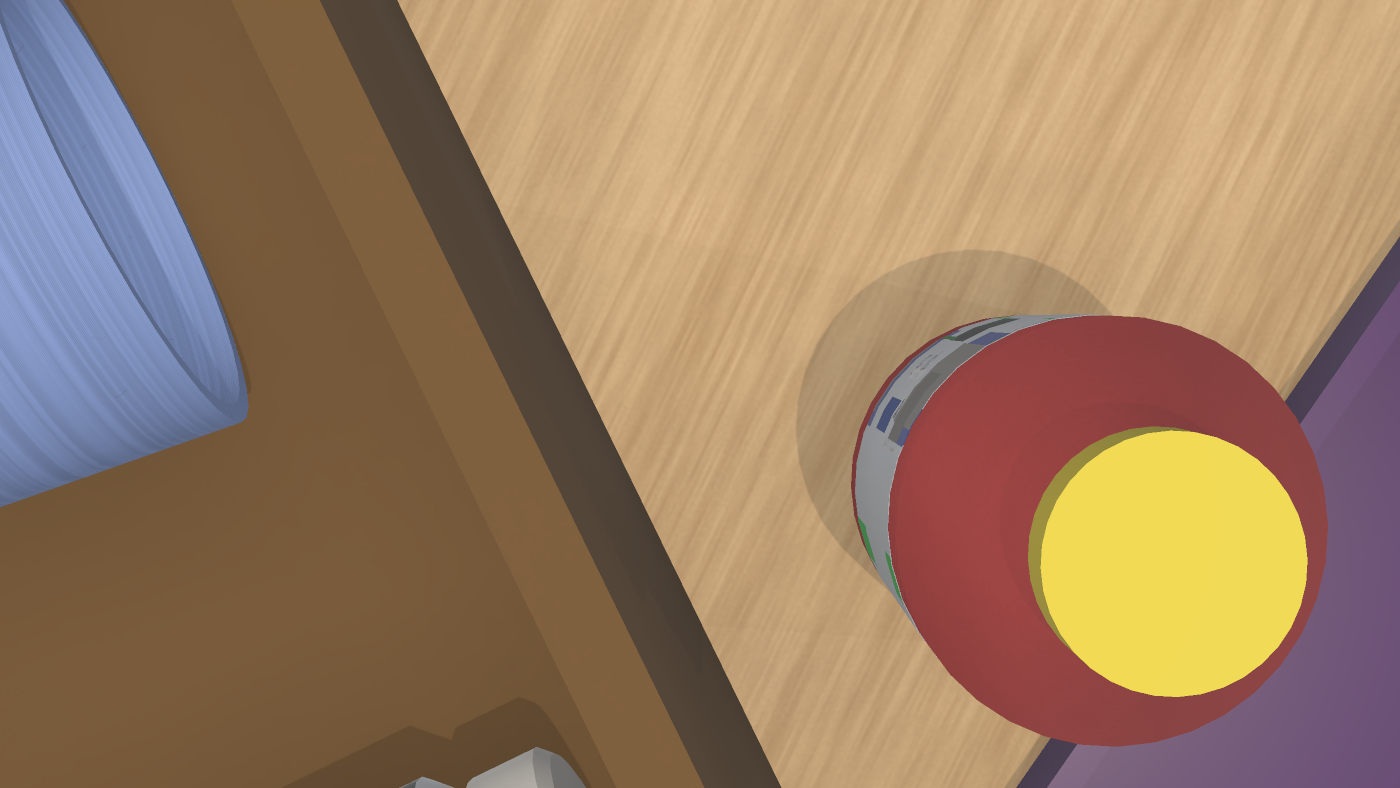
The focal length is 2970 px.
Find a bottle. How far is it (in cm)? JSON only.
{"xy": [1092, 521], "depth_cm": 33.3}
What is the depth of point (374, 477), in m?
0.496
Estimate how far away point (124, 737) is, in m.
0.497
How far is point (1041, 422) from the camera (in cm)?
36.3
